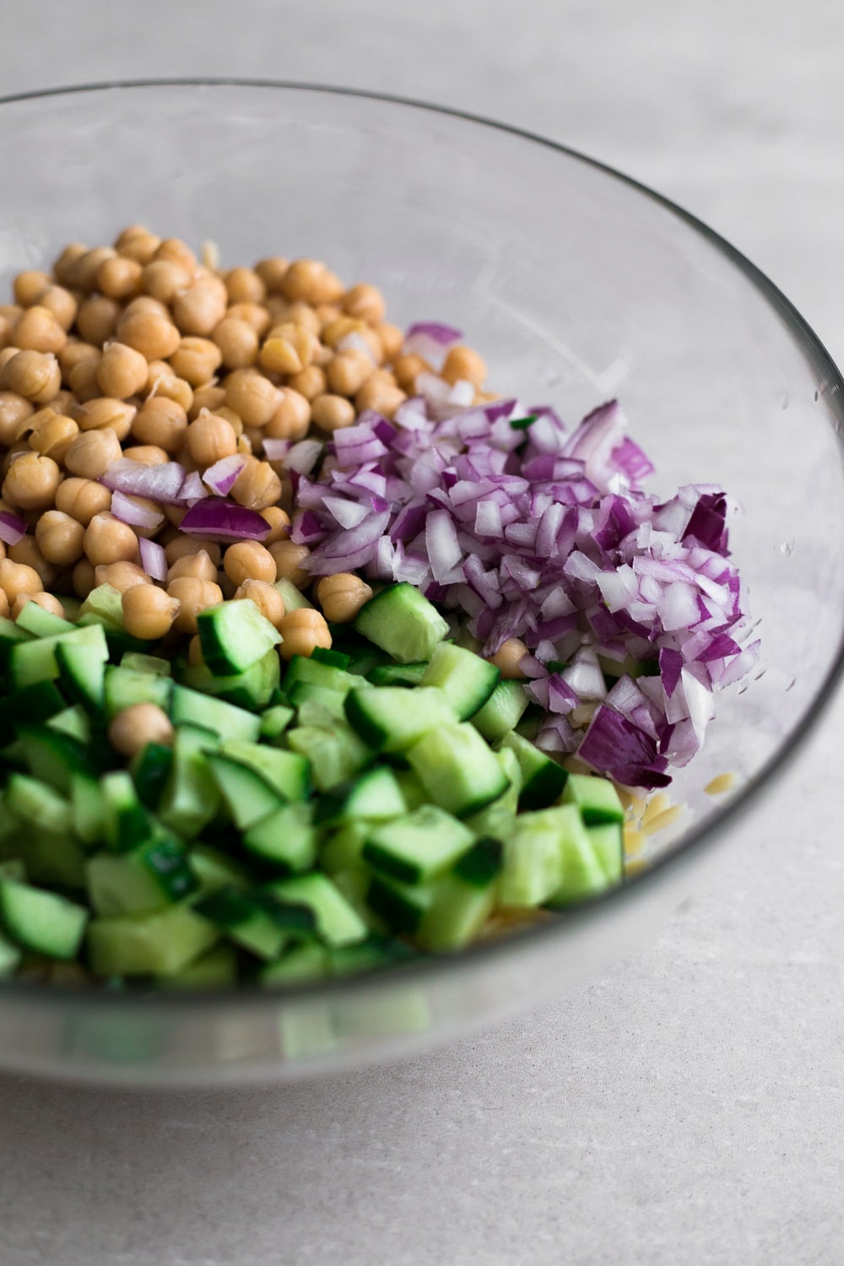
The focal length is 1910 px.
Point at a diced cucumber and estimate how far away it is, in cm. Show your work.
Pixel: (148, 942)
Edges: (88, 951), (218, 932)
Size in the image = sqrt((218 - 88)^2 + (951 - 932)^2) = 131 px
Physical size ≈ 2.1 cm
Depth = focal length * physical size / size in the image = 1910 * 2.1 / 131 = 30.6 cm
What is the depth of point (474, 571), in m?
0.393
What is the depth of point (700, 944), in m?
0.394
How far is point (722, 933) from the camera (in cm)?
39.8
